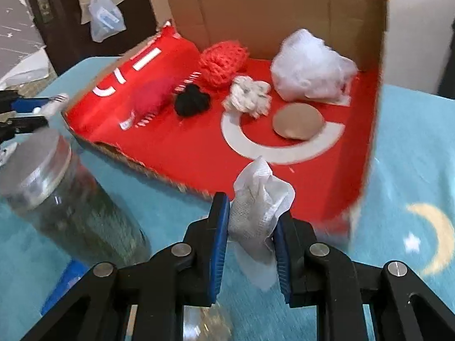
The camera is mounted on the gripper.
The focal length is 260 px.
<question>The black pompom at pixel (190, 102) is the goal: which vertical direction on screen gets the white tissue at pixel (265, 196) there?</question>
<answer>up</answer>
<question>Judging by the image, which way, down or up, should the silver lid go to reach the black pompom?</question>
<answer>up</answer>
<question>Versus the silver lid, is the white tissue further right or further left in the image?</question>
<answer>right</answer>
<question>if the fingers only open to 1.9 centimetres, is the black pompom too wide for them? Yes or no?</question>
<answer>Yes</answer>
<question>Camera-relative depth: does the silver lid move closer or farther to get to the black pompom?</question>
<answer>farther</answer>
